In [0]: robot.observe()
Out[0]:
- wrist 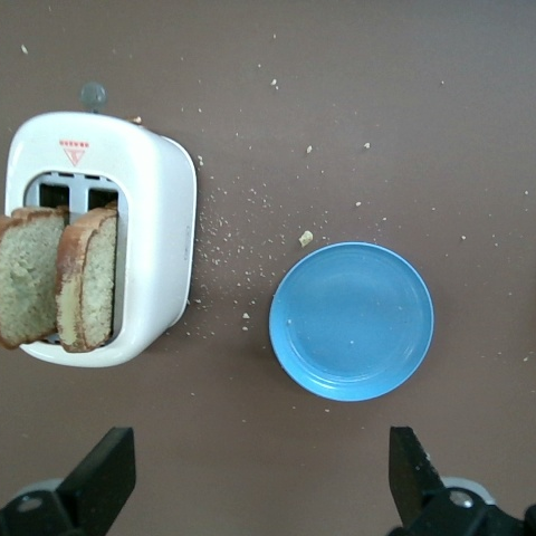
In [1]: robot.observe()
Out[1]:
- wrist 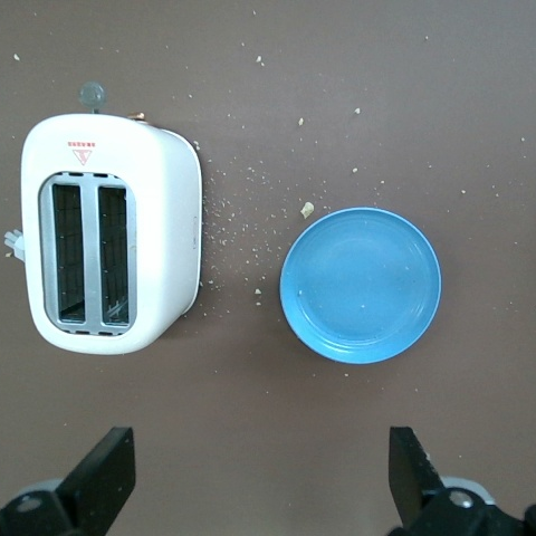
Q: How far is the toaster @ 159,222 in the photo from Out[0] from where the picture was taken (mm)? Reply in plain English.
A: From where the picture was taken, the toaster @ 159,222 in the photo from Out[0] is about 377 mm away.
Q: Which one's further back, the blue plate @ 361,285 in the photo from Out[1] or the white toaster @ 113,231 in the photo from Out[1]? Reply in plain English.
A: Of the two, the blue plate @ 361,285 in the photo from Out[1] and the white toaster @ 113,231 in the photo from Out[1], the farther is the blue plate.
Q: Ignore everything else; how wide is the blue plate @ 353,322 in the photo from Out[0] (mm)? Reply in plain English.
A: In reality, the blue plate @ 353,322 in the photo from Out[0] is 198 mm wide.
